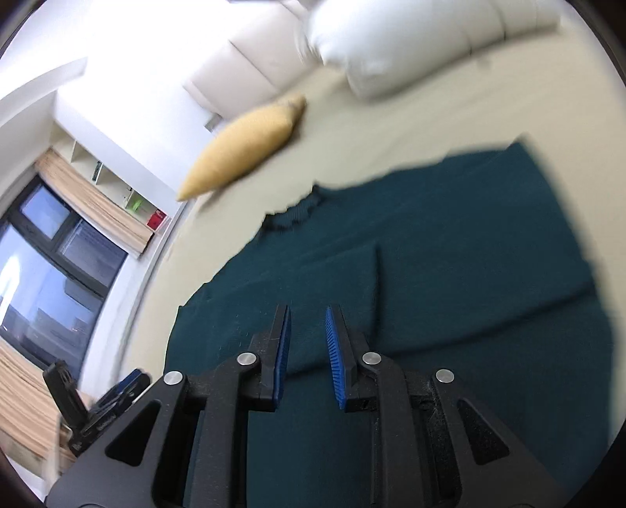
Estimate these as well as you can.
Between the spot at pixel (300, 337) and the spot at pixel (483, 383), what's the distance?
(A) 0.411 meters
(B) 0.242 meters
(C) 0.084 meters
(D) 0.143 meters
D
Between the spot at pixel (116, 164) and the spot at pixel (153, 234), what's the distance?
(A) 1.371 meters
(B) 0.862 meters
B
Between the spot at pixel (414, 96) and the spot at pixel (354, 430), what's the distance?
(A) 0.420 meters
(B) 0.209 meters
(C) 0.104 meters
A
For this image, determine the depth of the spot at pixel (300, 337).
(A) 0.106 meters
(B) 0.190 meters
B
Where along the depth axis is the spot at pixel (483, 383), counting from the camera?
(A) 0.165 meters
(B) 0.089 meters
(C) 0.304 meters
B
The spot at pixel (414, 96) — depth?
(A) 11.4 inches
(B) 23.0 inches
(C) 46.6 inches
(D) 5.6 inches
A
